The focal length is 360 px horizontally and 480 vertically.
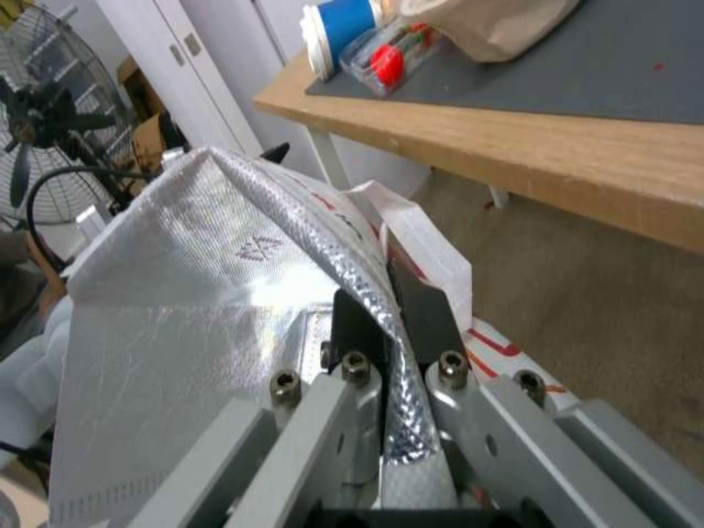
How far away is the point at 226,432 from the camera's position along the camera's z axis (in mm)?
75

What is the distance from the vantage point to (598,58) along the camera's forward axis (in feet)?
0.752

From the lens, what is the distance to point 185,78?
982 millimetres

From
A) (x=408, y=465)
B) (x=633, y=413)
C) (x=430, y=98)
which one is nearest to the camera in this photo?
(x=408, y=465)

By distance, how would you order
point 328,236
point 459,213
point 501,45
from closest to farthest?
1. point 328,236
2. point 501,45
3. point 459,213

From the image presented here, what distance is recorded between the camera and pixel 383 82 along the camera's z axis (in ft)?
1.263

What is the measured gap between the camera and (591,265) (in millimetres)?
977

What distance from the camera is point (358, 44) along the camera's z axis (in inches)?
21.26

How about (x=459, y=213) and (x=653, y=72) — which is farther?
(x=459, y=213)

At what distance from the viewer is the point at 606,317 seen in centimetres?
88.0

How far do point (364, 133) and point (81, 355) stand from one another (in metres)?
0.303

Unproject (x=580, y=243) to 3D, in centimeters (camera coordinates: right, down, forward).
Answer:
(66.3, -5.0, 103.2)

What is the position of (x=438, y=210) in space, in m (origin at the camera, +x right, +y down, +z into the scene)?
(0.350, -0.172, 1.479)

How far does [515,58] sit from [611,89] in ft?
0.327

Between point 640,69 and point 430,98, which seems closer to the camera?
point 640,69

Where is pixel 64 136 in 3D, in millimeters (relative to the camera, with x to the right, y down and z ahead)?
(-846, -286, 1026)

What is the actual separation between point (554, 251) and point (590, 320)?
218 millimetres

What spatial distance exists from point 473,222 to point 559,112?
1.153 metres

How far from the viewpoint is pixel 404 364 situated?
100mm

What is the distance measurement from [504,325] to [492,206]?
1.376 ft

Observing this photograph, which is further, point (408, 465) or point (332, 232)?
point (332, 232)

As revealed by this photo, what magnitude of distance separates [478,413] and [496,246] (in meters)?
1.208

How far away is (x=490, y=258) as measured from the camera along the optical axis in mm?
1188
